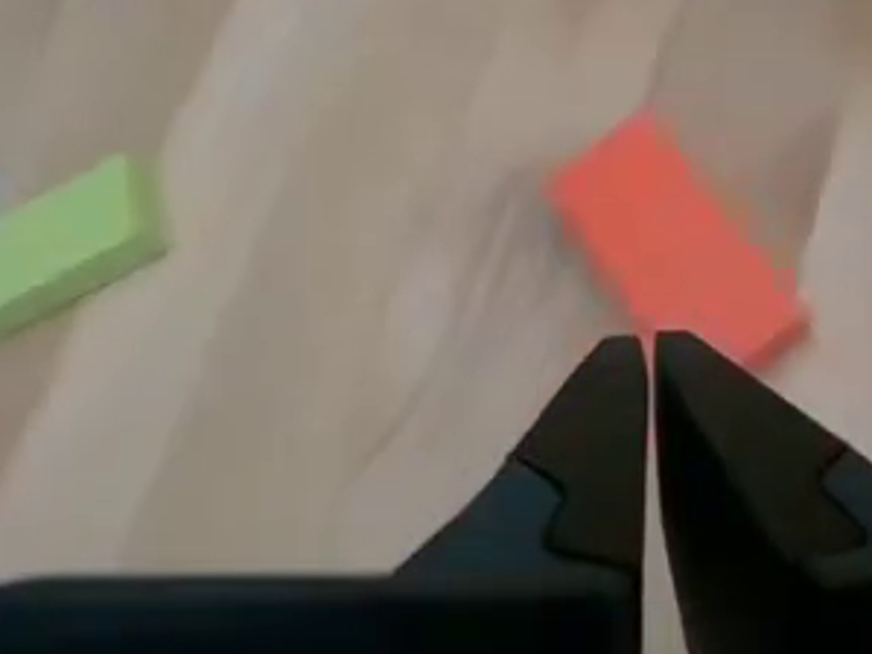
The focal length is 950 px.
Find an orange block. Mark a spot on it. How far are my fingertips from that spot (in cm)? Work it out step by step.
Where the fingertips would meet: at (634, 375), depth ≈ 10.9 cm
Orange block: at (672, 252), depth ≈ 19.7 cm
Forward = object depth − fingertip depth = 19.7 − 10.9 = 8.8 cm
Right of the fingertips ≈ 1.6 cm
Down from the fingertips ≈ -1.0 cm
Total distance = √(forward² + right² + down²) = √(8.8² + 1.6² + (-1.0)²) = 9.0 cm
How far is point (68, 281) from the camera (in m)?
0.256
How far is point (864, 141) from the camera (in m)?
0.210
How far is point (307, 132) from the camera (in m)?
0.261
